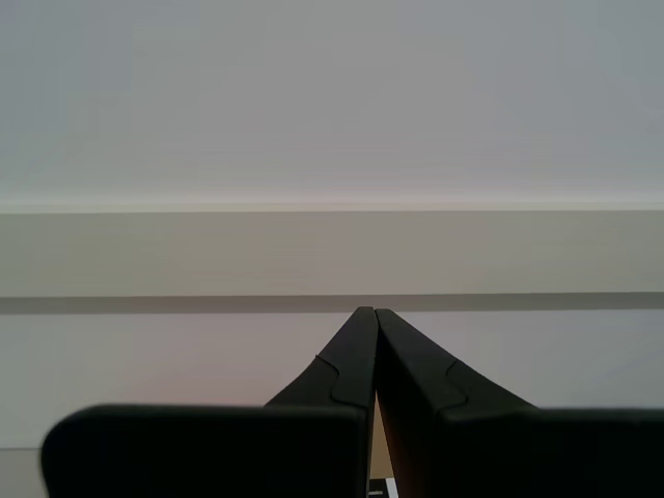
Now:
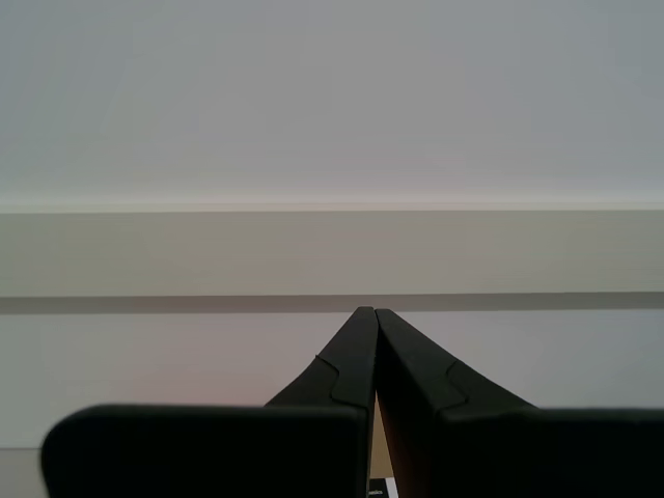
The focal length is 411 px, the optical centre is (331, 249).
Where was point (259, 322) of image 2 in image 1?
[332, 100]
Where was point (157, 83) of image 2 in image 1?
out of view
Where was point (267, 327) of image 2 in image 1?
[341, 108]
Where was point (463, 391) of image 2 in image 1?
on the gripper
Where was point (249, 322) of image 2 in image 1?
[319, 99]
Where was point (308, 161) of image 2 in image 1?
out of view
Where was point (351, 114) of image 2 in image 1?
out of view
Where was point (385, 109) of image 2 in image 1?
out of view
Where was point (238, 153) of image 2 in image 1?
out of view
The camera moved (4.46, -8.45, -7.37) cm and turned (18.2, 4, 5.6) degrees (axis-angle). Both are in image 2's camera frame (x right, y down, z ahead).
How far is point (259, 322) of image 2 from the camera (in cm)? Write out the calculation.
In image 1: (332, 100)
Lens distortion: small
With the camera's turn undone = (332, 100) rotated by (-18.2, -4, -5.6) degrees = (296, 238)
Shift in y = 238 - 322 = -84 px
Pixels from centre = 238 - 249 = -11 px
Depth = (focal length × move down - pixels from centre × move ahead) / shift = (411 × (-8.45) - (-11) × (-7.37)) / (-84) = (-3472.95 - 81.07) / (-84) = -3554.02 / (-84) = 42.3 cm
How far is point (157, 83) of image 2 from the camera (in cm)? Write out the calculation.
In image 1: out of view, so can't triangulate
Depth ≈ 37.9 cm
